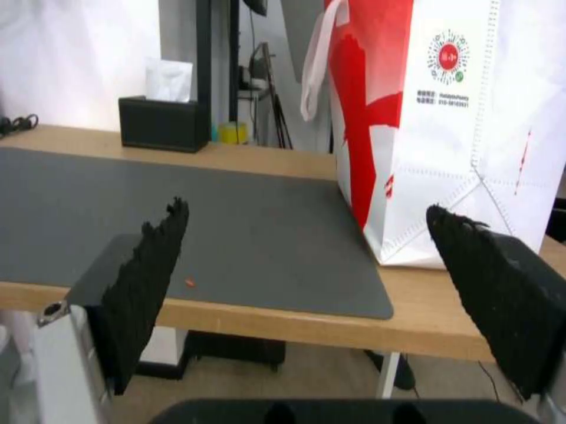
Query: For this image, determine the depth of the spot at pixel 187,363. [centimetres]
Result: 130.6 centimetres
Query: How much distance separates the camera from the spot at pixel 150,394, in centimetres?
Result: 116.6 centimetres
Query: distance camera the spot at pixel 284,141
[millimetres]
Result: 2842 millimetres
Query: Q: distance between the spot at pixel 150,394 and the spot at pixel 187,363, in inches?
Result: 7.2 inches
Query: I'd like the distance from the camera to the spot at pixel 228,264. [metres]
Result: 0.356 metres
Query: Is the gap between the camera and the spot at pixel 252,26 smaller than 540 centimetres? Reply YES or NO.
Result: YES
